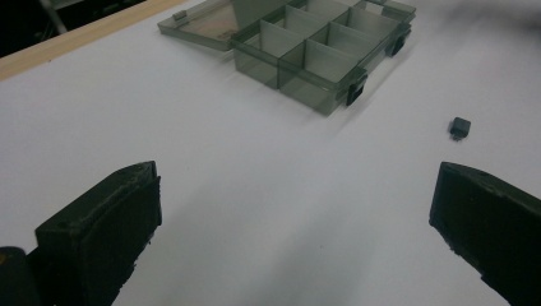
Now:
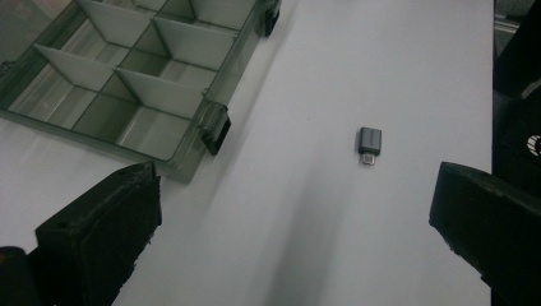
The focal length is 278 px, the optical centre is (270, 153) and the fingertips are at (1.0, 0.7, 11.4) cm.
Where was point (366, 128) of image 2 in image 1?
[459, 118]
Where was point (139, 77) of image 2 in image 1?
[319, 46]
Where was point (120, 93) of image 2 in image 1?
[295, 59]
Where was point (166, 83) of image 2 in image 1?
[336, 52]
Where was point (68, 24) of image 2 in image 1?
[284, 11]
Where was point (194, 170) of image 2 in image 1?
[332, 110]
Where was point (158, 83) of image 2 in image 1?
[330, 51]
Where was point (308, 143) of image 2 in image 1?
[412, 118]
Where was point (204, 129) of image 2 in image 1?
[352, 82]
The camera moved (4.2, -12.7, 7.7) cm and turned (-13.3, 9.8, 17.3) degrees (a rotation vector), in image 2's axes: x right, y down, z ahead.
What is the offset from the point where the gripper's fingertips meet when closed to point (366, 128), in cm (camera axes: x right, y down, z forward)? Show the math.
Same point in image 1: (459, 118)
Lens distortion: small
With the camera's turn undone = (459, 118) rotated by (13.3, -9.8, -17.3) degrees = (381, 8)
Shift in y = 8 - 128 = -120 px
Pixels from centre = 8 - 153 = -145 px
Depth = (focal length · move down - pixels from centre · move ahead) / shift = (278 · (-12.7) - (-145) · 7.7) / (-120) = (-3530.6 - (-1116.5)) / (-120) = -2414.1 / (-120) = 20.1 cm
Right of the camera = (x - centre x) · depth / focal length = (366 - 270) · 20.1 / 278 = 6.9 cm
Down from the camera = (y - centre y) · depth / focal length = (128 - 153) · 20.1 / 278 = -1.8 cm
From the fingertips = (right, down, depth) - fingertips = (6.9, -1.8, 20.1) - (1.0, 0.7, 11.4) = (5.9, -2.5, 8.7) cm
Between the fingers? no
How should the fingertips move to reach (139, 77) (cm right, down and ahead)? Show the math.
Same point in image 1: (319, 46)
Lens distortion: small
With the camera's turn undone = (319, 46) rotated by (13.3, -9.8, -17.3) degrees = (226, -39)
Shift in y = -39 - 77 = -116 px
Pixels from centre = -39 - 153 = -192 px
Depth = (focal length · move down - pixels from centre · move ahead) / shift = (278 · (-12.7) - (-192) · 7.7) / (-116) = (-3530.6 - (-1478.4)) / (-116) = -2052.2 / (-116) = 17.7 cm
Right of the camera = (x - centre x) · depth / focal length = (139 - 270) · 17.7 / 278 = -8.3 cm
Down from the camera = (y - centre y) · depth / focal length = (77 - 153) · 17.7 / 278 = -4.8 cm
From the fingertips = (right, down, depth) - fingertips = (-8.3, -4.8, 17.7) - (1.0, 0.7, 11.4) = (-9.3, -5.5, 6.3) cm
Between the fingers? no
